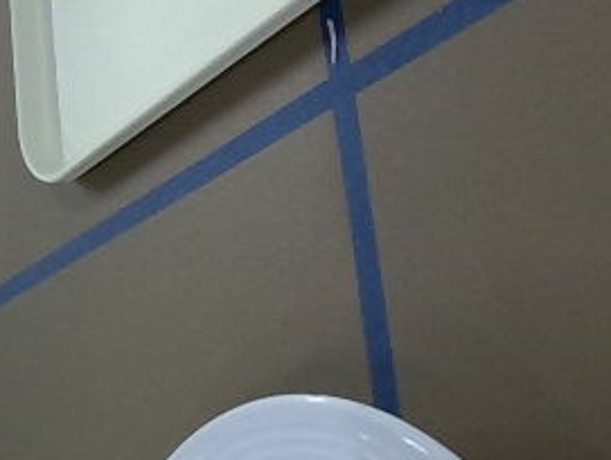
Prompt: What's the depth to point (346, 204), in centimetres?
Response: approximately 32.0 cm

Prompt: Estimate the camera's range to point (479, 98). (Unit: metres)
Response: approximately 0.284 m

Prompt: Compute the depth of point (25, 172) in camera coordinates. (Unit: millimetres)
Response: approximately 496 mm

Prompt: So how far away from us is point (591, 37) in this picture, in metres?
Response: approximately 0.257 m

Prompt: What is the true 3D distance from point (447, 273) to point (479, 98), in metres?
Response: approximately 0.048 m

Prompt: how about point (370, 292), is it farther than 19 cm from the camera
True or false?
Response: true

